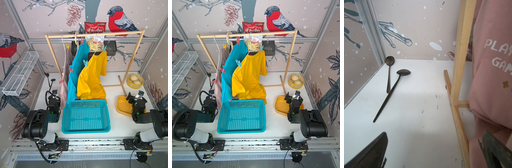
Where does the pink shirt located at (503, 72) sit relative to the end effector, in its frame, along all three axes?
4.2 inches to the right, then 1.4 inches up, then 2.8 inches forward
